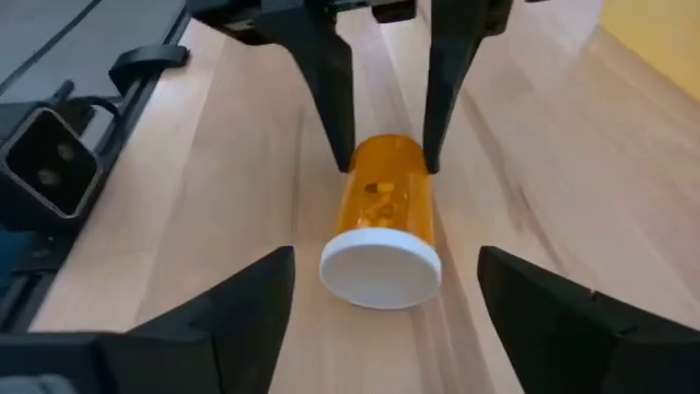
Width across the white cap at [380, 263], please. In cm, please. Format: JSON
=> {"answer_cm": 4.4}
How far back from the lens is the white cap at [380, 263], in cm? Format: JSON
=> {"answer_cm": 12.7}
